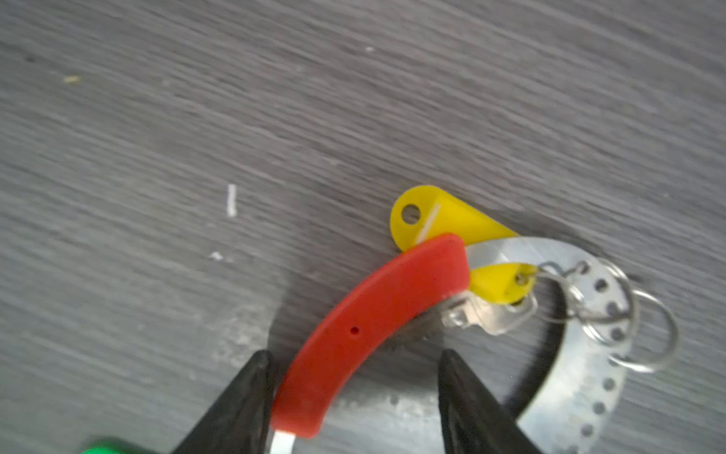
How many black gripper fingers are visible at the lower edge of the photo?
Two black gripper fingers are visible.
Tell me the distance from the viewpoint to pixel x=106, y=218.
Estimated at 9.4 centimetres.
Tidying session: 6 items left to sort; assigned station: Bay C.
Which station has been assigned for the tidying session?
Bay C
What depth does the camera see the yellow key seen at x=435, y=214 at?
Estimated at 9.4 centimetres.
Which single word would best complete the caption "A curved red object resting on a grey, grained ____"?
Surface
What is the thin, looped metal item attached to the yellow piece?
A key ring
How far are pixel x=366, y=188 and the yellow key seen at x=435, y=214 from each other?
That's roughly 2.3 centimetres.
